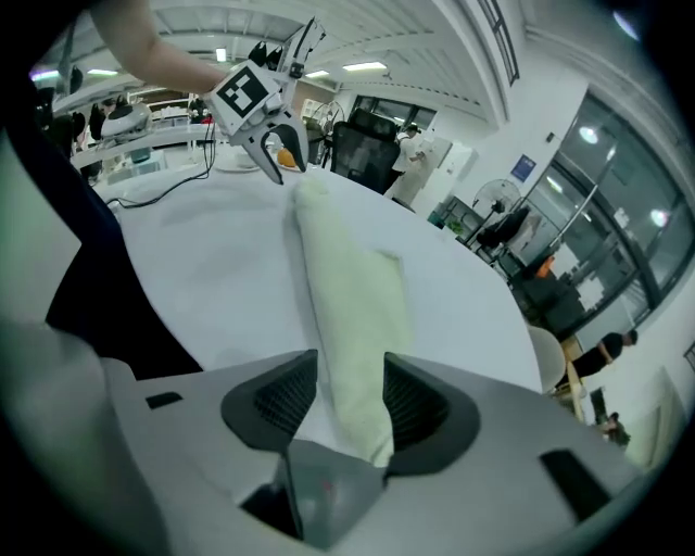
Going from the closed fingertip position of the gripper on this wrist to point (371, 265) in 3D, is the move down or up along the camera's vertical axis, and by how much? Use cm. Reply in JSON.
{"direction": "up", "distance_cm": 6.9}

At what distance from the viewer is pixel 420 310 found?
9.94 inches

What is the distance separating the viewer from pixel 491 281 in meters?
0.461

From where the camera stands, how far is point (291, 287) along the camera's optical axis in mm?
201

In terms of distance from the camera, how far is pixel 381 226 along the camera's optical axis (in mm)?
406

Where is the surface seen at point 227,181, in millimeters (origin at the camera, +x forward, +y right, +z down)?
(318, -300, -230)

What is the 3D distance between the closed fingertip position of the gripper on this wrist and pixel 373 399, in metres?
0.088

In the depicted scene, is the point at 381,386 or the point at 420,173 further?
the point at 420,173

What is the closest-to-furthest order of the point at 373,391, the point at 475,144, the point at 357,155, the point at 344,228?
the point at 373,391 → the point at 344,228 → the point at 357,155 → the point at 475,144

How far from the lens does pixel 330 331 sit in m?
0.180

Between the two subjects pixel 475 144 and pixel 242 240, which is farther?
pixel 475 144

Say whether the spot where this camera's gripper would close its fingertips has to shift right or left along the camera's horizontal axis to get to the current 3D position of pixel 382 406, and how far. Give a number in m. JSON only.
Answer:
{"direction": "right", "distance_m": 0.042}

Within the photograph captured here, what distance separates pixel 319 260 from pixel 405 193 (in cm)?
357.0

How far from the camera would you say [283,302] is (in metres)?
0.184

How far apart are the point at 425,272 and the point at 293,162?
1.742 ft

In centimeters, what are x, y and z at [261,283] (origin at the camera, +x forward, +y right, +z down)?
(18.9, -10.9, 1.1)

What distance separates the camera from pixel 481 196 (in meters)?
2.314

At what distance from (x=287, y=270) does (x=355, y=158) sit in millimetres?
1165

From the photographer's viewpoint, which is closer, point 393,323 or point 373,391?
point 373,391

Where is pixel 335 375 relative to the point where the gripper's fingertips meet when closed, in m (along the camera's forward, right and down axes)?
(0.043, -0.007, 0.048)

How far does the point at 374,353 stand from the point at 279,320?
0.371 feet

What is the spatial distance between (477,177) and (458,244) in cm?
308.1

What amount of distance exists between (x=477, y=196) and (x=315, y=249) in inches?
137.25

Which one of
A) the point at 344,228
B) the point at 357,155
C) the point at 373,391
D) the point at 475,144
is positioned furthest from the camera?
the point at 475,144

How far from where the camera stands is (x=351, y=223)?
0.364 metres

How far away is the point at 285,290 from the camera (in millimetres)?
195

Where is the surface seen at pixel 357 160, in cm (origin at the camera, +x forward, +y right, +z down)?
(103.7, 6.3, -82.4)
